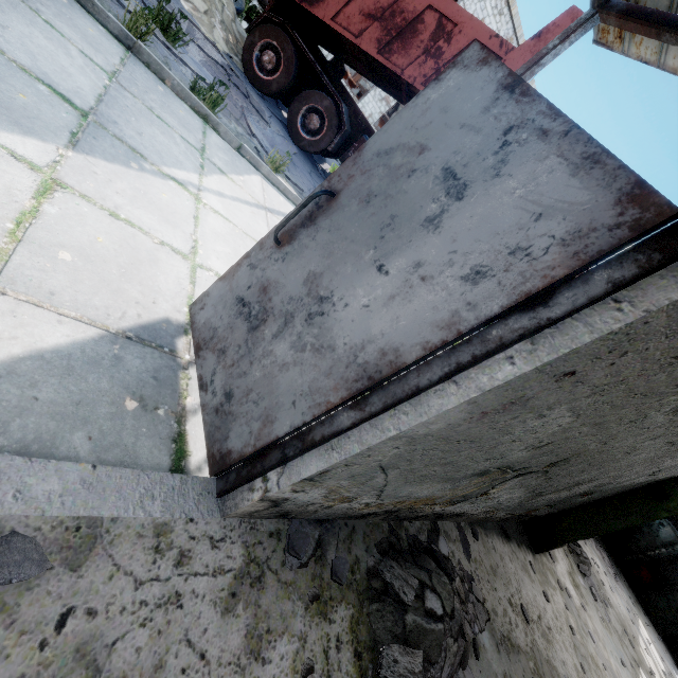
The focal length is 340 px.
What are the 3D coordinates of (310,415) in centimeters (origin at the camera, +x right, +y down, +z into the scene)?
(-13, 35, 153)

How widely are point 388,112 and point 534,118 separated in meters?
45.6

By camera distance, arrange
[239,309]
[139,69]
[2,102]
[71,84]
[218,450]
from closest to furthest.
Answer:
[218,450] < [239,309] < [2,102] < [71,84] < [139,69]

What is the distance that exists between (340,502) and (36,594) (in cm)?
136

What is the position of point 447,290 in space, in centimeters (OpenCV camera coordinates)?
(42, -18, 130)

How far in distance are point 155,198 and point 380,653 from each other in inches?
145

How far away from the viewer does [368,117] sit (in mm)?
22094

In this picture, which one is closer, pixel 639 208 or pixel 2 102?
pixel 639 208

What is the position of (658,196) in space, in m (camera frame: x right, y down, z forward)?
(0.94, -0.42, 1.00)

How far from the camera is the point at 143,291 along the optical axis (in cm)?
225

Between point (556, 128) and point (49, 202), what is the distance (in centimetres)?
266

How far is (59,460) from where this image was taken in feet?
4.69

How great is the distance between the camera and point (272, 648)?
5.28 feet

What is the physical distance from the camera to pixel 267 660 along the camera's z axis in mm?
1563

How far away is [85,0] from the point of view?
3.58m

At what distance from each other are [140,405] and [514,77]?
2.31 meters

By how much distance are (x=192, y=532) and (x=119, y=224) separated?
2090 millimetres

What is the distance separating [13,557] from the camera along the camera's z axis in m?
1.09

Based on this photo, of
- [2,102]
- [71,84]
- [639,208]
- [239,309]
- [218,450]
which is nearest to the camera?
[639,208]

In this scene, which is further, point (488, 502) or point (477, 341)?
point (488, 502)

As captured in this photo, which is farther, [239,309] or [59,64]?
[59,64]

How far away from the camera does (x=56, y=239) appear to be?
1.95 metres

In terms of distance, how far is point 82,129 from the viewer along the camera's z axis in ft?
8.56
